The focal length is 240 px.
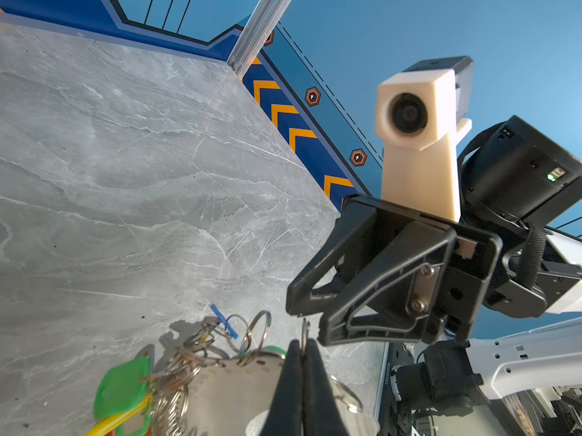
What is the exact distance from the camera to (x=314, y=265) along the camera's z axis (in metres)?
0.126

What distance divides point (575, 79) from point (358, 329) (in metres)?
0.655

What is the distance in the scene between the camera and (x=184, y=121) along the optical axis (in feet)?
1.416

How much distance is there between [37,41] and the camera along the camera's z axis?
1.068ft

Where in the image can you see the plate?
(235, 389)

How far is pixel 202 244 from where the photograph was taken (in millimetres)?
336

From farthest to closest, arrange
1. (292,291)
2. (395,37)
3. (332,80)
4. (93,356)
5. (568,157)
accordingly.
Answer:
(332,80) → (395,37) → (93,356) → (568,157) → (292,291)

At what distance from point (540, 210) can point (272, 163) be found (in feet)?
1.495

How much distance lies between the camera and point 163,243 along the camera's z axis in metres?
0.304

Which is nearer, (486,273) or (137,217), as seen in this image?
(486,273)

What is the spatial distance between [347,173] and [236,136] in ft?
1.045

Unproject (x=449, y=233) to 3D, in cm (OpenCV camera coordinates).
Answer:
(8.6, 0.8, 12.9)

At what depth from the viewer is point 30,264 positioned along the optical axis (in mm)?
220

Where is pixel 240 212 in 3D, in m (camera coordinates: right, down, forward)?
(-0.083, -0.009, 0.412)

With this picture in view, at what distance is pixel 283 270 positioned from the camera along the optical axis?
0.410 meters

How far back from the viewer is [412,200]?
0.151 metres

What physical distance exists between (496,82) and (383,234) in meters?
0.553

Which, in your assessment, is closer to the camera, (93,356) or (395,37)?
(93,356)
